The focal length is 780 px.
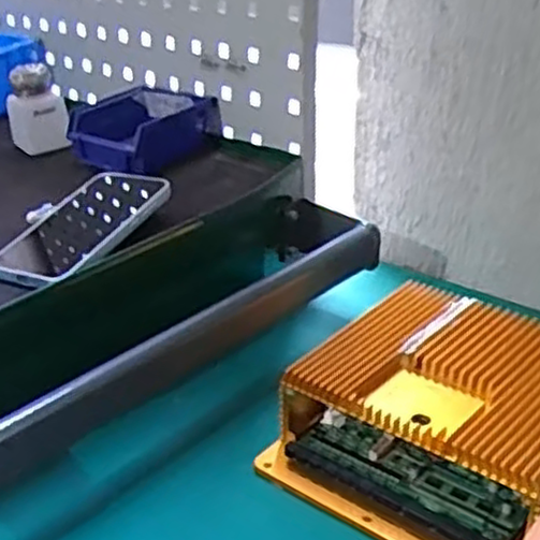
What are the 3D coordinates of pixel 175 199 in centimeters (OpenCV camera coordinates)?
(-8.2, -5.8, 67.0)

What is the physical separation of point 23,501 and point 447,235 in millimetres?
452

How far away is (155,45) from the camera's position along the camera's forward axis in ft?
2.62

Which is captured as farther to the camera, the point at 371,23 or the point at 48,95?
the point at 48,95

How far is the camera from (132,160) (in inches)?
27.74

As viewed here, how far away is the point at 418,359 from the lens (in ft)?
1.76

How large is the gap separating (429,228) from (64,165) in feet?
1.23

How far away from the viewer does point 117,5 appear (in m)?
0.81

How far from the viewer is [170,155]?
2.431 ft

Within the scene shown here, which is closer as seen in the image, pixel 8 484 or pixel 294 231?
pixel 8 484

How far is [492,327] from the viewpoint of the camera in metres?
0.56

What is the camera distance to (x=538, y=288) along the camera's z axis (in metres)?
0.71

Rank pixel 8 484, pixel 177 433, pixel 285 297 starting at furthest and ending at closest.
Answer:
1. pixel 285 297
2. pixel 177 433
3. pixel 8 484

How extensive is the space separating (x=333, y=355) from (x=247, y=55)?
0.31 metres

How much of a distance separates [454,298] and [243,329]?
0.16 meters

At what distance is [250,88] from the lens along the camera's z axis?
28.69 inches

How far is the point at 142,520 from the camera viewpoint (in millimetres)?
505

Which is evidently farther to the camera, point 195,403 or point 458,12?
point 458,12

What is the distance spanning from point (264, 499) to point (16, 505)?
170 mm

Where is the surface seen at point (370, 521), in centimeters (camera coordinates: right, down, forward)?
(6.4, 15.9, 48.5)

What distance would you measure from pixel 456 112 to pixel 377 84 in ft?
0.26

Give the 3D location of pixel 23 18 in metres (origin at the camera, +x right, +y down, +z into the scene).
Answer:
(-0.290, -0.289, 0.930)

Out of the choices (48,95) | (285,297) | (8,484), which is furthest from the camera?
(48,95)
